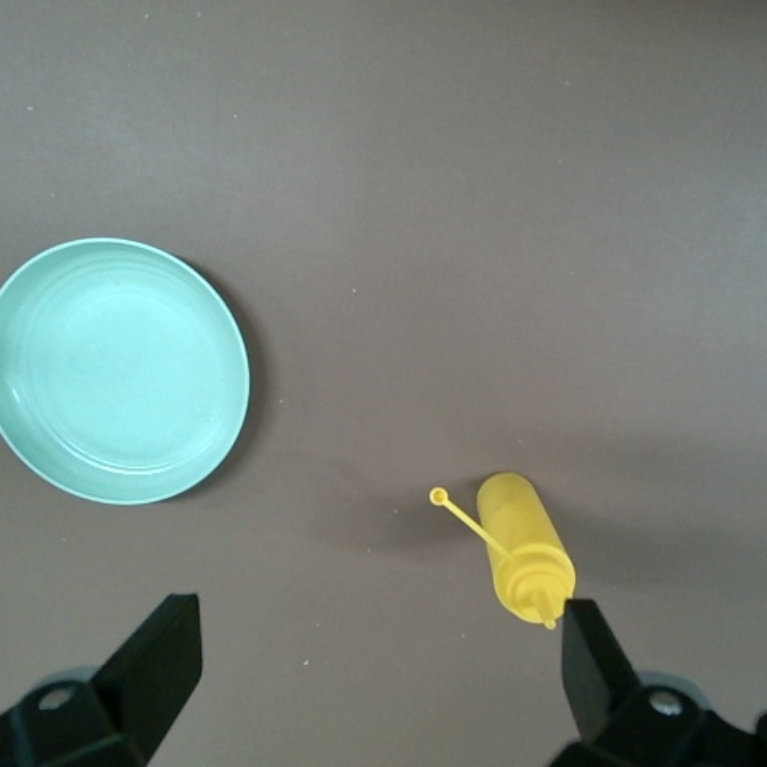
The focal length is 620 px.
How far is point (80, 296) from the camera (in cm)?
45.9
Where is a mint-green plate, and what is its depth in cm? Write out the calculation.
Position in the image: (115, 368)
Edges: (57, 484), (172, 255)
Size in the image = √((172 - 57)² + (484 - 255)²) = 256 px
True size ≈ 19.7 cm
Depth = focal length · true size / size in the image = 620 · 19.7 / 256 = 47.7 cm
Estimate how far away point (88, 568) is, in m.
0.505
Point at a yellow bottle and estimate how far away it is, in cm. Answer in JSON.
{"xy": [531, 566], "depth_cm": 34.2}
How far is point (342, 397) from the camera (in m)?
0.479
